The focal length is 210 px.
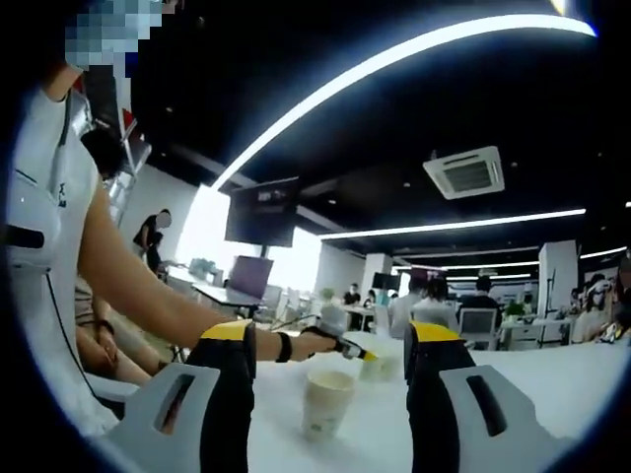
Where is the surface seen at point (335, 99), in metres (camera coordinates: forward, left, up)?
(2.230, -0.115, 1.627)

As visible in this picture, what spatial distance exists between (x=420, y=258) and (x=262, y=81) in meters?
6.38

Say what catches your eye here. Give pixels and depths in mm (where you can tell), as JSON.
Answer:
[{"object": "single paper cup", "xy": [326, 401], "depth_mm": 205}, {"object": "white shirt", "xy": [49, 296]}]

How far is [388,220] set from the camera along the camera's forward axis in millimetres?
4958

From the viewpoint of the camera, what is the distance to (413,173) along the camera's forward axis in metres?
3.18

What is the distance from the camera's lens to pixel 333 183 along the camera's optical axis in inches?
161.08

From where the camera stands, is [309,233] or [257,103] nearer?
[257,103]

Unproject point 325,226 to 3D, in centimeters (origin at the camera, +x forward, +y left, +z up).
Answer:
(593.4, 1.5, 10.4)

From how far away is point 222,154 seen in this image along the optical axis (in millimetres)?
3537

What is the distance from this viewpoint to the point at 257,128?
9.267 feet

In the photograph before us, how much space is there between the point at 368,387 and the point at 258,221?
1000 mm

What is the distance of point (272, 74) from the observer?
1880mm

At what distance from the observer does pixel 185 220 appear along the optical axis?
417.1cm

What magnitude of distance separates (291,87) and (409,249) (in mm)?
5889

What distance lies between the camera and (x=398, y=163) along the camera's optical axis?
304.8cm

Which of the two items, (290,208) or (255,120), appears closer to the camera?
(290,208)

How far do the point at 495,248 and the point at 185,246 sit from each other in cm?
791.0

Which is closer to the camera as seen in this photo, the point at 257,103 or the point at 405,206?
the point at 257,103
